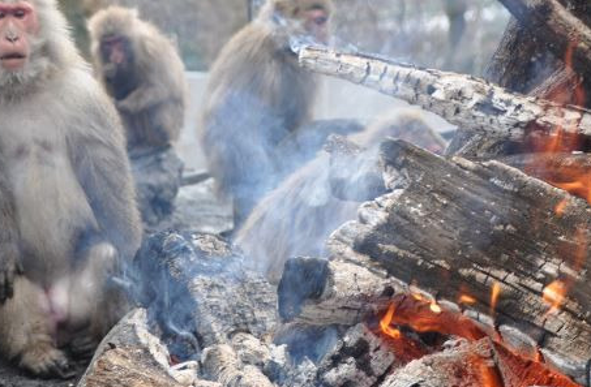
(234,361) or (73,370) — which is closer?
(234,361)

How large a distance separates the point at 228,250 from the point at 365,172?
0.57 metres

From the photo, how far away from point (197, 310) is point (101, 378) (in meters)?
0.94

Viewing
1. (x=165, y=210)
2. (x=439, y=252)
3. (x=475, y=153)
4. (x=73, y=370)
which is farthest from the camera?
(x=165, y=210)

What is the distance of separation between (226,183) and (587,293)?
639 cm

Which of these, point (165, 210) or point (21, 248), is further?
point (165, 210)

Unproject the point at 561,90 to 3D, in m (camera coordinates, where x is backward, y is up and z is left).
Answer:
(-3.66, 0.33, -0.85)

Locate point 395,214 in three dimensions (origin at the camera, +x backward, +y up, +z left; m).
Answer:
(-3.04, -0.06, -0.27)

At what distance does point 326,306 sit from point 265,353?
0.34m

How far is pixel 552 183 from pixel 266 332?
103 cm

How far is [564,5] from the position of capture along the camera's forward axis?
3.80m

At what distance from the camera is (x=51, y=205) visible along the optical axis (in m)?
5.55

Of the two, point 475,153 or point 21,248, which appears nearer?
point 475,153

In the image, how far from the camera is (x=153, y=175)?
9.26m

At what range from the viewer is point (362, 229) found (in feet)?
9.99

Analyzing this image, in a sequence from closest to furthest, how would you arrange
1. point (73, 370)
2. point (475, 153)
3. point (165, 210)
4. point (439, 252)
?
point (439, 252), point (475, 153), point (73, 370), point (165, 210)

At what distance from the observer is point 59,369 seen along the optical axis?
17.5 feet

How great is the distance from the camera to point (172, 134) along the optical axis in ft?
32.9

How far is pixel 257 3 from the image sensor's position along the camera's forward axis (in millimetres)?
9076

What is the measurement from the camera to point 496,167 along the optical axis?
3.05 metres

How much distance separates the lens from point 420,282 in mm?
3020

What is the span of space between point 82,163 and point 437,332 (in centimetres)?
277

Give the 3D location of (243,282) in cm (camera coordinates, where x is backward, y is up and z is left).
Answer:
(-388, -30, 18)
